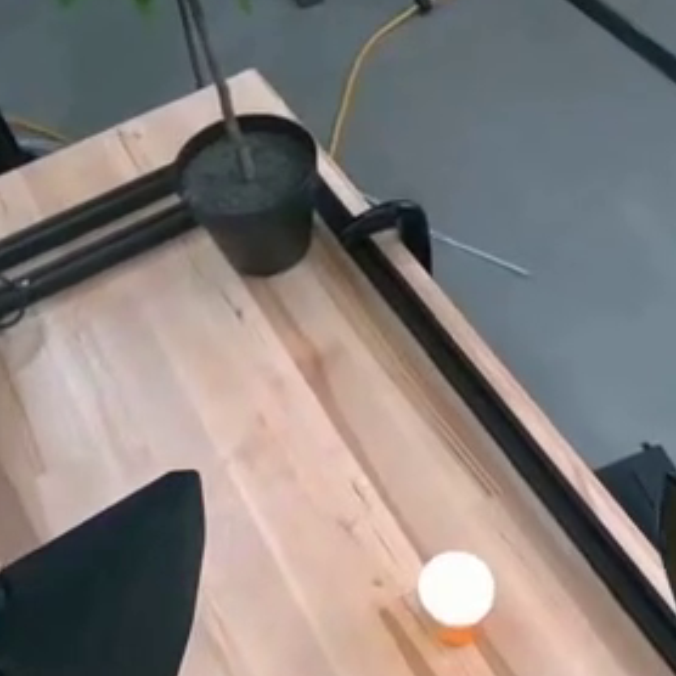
[request] How much is the width of the white cap @ (455, 575)? (Unit: centimeters) Answer in JSON.
[reply] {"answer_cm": 4.5}
[request] What's nearer the camera in this picture, the black plant pot or the white cap @ (455, 575)? Answer in JSON.
[reply] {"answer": "white cap"}
